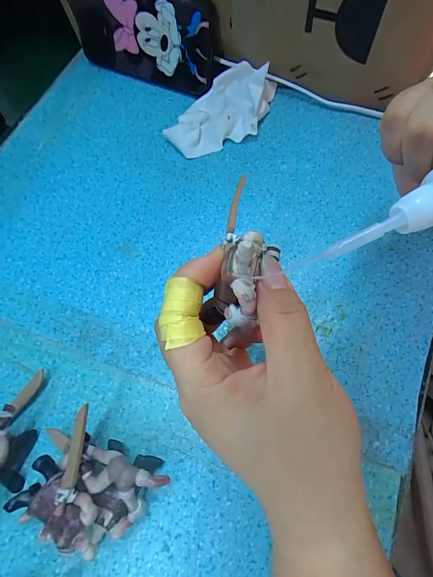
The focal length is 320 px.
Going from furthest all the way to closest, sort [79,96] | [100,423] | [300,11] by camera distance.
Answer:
[79,96] > [300,11] > [100,423]

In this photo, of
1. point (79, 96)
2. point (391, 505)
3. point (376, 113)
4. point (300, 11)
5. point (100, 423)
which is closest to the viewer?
point (391, 505)

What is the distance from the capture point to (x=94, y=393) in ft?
0.77

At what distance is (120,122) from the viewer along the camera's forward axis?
1.112 ft

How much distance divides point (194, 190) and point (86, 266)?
0.12 m

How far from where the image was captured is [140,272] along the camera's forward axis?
0.27 metres

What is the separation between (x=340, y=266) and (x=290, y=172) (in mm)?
103

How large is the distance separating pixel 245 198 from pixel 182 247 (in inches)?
2.85

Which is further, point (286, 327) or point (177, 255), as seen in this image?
point (177, 255)

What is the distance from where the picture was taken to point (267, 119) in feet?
1.05

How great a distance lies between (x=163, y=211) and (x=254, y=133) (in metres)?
0.12

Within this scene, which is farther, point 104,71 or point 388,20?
point 104,71

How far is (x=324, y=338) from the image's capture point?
232 mm

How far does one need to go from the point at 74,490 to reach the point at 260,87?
34.8cm

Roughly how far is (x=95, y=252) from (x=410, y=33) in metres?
0.30

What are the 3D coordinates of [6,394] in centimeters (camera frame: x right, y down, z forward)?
(-15.5, 7.9, 24.1)

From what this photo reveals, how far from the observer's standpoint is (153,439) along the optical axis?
21.8 cm

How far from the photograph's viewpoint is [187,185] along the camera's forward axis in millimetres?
299

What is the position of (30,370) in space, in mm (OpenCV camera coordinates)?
(-141, 63, 246)

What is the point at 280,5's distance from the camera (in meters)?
0.27

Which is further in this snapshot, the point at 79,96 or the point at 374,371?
the point at 79,96

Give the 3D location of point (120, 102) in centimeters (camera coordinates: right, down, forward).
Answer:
(-10.0, -19.5, 35.0)

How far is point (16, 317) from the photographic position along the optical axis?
0.26 metres
